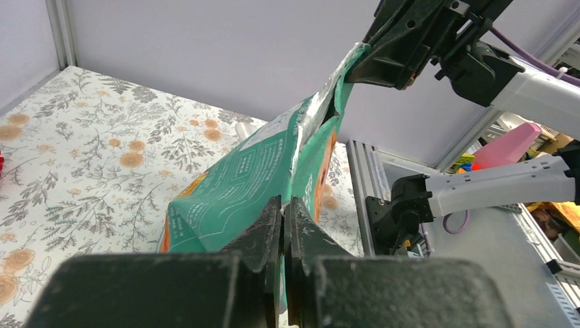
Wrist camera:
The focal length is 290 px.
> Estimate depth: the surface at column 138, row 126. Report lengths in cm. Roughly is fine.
61
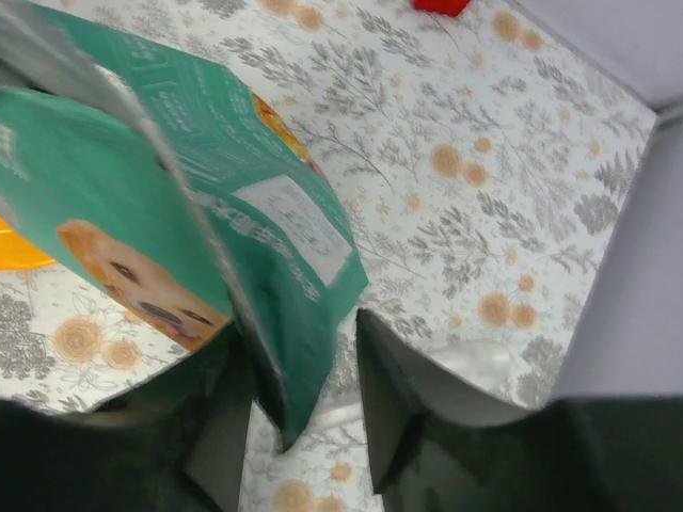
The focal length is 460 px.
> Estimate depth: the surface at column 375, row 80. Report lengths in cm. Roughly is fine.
53
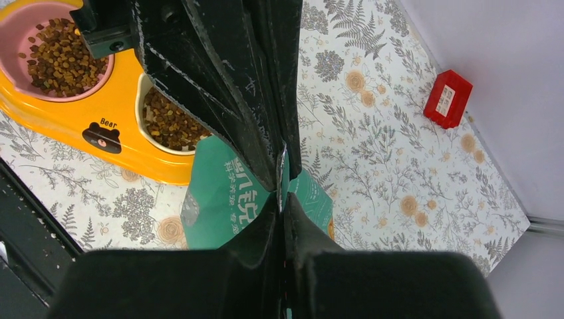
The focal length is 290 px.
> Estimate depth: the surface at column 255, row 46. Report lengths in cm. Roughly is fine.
10
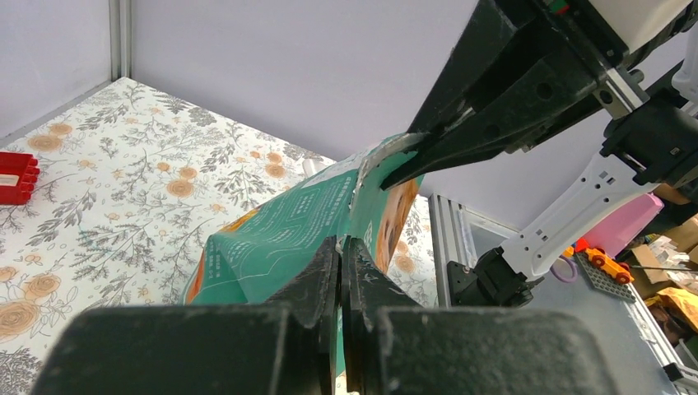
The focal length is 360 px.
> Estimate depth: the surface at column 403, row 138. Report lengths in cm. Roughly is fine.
18
